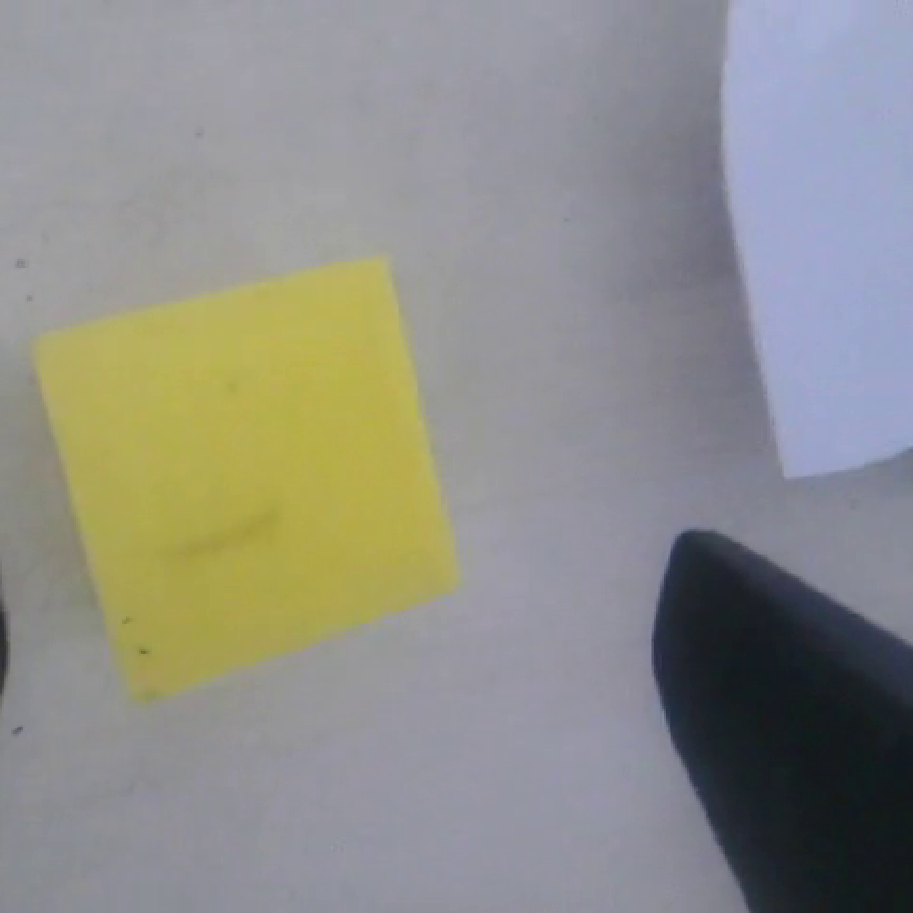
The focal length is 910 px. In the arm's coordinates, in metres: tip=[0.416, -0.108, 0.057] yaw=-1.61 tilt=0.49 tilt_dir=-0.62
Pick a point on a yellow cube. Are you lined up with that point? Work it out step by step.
Yellow cube: at (242, 432)
Where the gripper would land: (276, 596)
Error right in the image ≈ -0.006 m
Error up in the image ≈ 0.027 m
Image right, in the arm's axes = (cos(yaw), sin(yaw)) = (cos(-1.61), sin(-1.61)) = (-0.039, -0.999)
Image up, in the arm's axes = (-sin(yaw), cos(yaw)) = (0.999, -0.039)
Move = error right * image right + error up * image up = -0.006 * (-0.039, -0.999) + 0.027 * (0.999, -0.039) = (0.027, 0.005) m
Goal = tip + move = (0.416, -0.108) + (0.027, 0.005) = (0.443, -0.103) m
Length of the move = sqrt(0.027^2 + 0.005^2) = 0.027 m
Lined up (within 0.02 m)? 0.027 >= 0.02, so no
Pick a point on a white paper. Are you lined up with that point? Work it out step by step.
White paper: at (837, 94)
Where the gripper would land: (276, 596)
Error right in the image ≈ 0.135 m
Error up in the image ≈ 0.110 m
Image right, in the arm's axes = (cos(yaw), sin(yaw)) = (cos(-1.61), sin(-1.61)) = (-0.039, -0.999)
Image up, in the arm's axes = (-sin(yaw), cos(yaw)) = (0.999, -0.039)
Move = error right * image right + error up * image up = 0.135 * (-0.039, -0.999) + 0.110 * (0.999, -0.039) = (0.105, -0.139) m
Goal = tip + move = (0.416, -0.108) + (0.105, -0.139) = (0.521, -0.247) m
Length of the move = sqrt(0.105^2 + (-0.139)^2) = 0.174 m
Lined up (within 0.02 m)? 0.174 >= 0.02, so no
